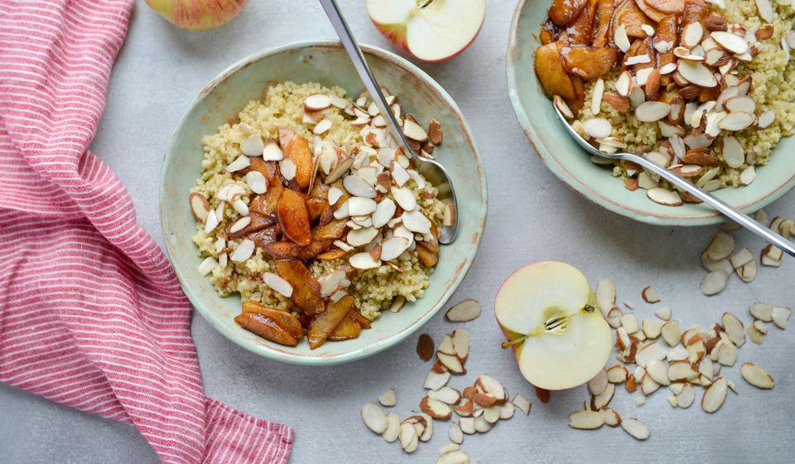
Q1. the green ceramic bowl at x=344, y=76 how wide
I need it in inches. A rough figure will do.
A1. Approximately 7 in.

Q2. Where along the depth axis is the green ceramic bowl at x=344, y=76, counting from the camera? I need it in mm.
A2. Approximately 479 mm.

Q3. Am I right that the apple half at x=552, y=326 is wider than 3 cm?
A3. Yes.

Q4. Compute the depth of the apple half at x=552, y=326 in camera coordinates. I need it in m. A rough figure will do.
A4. Approximately 0.47 m.

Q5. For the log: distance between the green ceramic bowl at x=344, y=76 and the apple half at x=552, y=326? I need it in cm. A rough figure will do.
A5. Approximately 19 cm.

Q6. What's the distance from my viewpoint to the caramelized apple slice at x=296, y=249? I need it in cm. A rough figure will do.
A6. Approximately 44 cm.

